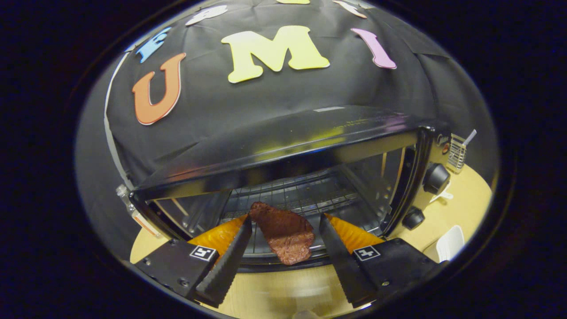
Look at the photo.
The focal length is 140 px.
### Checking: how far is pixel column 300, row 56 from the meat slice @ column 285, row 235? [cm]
55.9

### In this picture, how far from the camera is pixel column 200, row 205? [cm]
16.5

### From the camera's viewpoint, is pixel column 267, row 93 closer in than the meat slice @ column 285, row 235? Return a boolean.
False

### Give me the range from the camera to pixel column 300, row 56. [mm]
356

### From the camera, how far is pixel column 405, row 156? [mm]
103

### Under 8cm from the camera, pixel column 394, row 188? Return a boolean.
False

